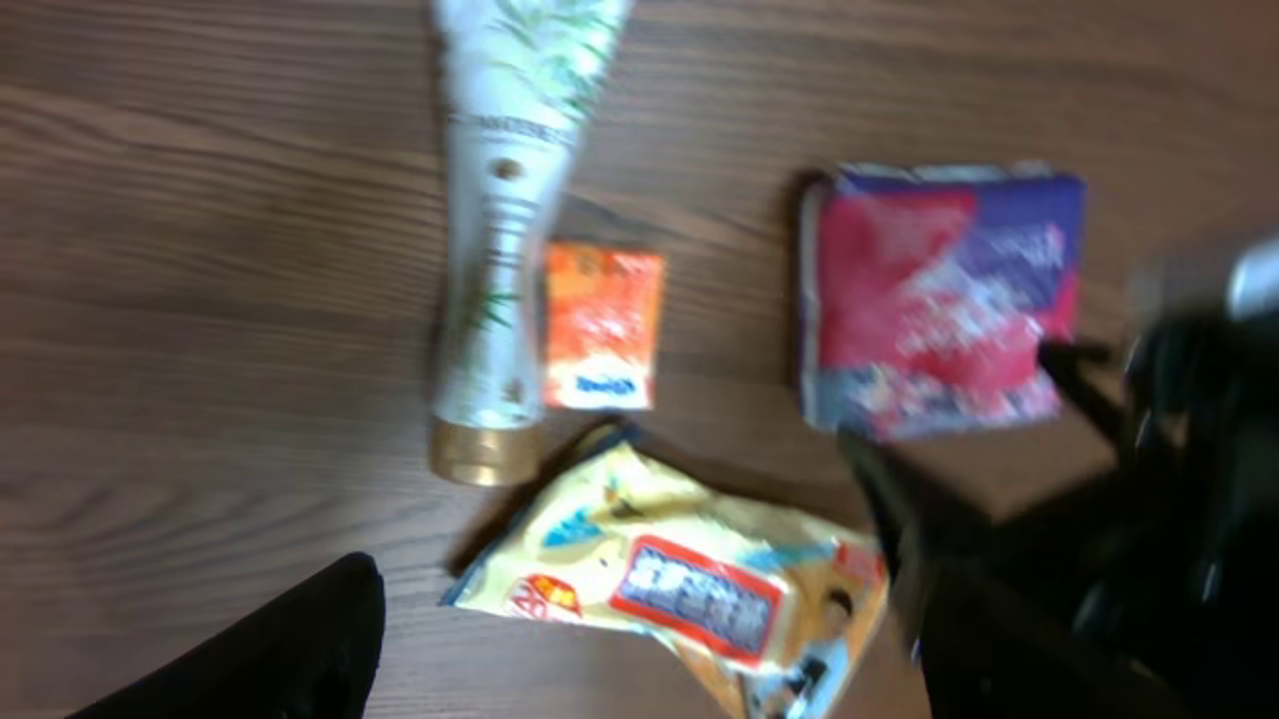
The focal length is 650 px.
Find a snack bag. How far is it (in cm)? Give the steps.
Position in the image: (636, 552)
Endpoints: (522, 516), (864, 650)
Apparent size = √((864 − 522)² + (650 − 516)²) = 367 px
Physical size ≈ 19.4 cm
Depth = focal length × physical size ÷ apparent size = 650 × 19.4 ÷ 367 = 34.4 cm
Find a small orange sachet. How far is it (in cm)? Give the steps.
Position in the image: (602, 280)
Endpoints: (603, 408), (605, 249)
Apparent size = √((605 − 603)² + (408 − 249)²) = 159 px
Physical size ≈ 7.3 cm
Depth = focal length × physical size ÷ apparent size = 650 × 7.3 ÷ 159 = 29.8 cm
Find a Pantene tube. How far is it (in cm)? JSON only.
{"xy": [526, 46], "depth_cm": 24.3}
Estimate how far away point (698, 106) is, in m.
0.298
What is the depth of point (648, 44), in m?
0.284
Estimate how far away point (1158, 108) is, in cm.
35.7
